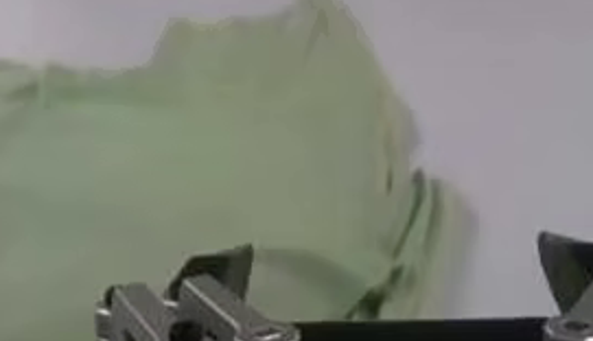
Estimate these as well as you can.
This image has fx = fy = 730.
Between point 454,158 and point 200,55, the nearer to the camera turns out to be point 454,158.
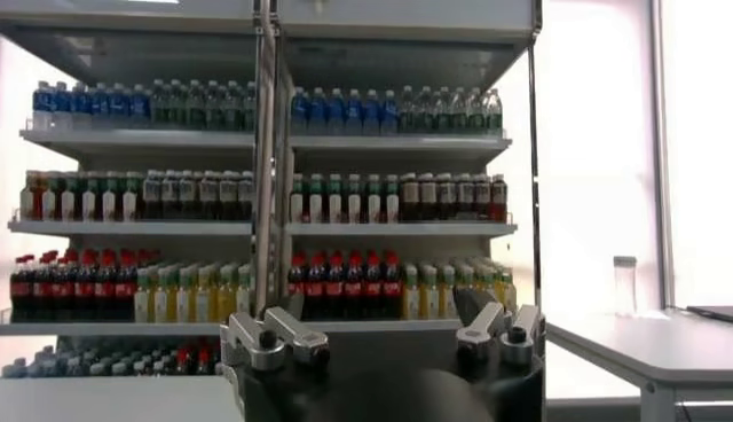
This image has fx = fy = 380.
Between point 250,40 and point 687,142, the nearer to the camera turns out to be point 250,40.
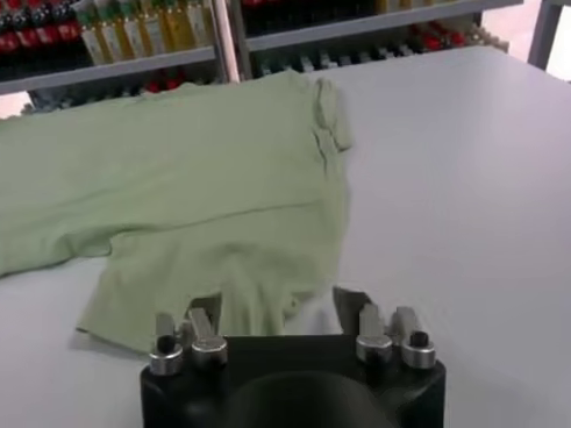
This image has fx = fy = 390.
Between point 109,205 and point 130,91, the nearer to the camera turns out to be point 109,205.
